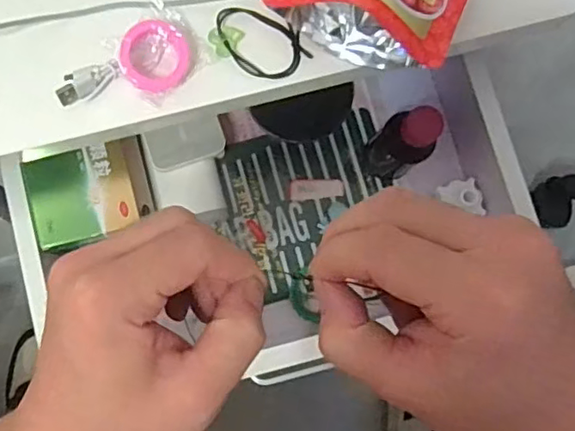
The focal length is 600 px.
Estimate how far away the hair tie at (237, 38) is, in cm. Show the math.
Edges: (225, 8), (292, 75)
True size: about 6.4 cm
Size in the image = sqrt((292 - 225)^2 + (75 - 8)^2) = 95 px
Distance = focal length * true size / size in the image = 600 * 6.4 / 95 = 40.4 cm
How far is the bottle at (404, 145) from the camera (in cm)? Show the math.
Edges: (364, 166), (442, 115)
True size: about 7.7 cm
Size in the image = sqrt((442 - 364)^2 + (166 - 115)^2) = 93 px
Distance = focal length * true size / size in the image = 600 * 7.7 / 93 = 49.7 cm
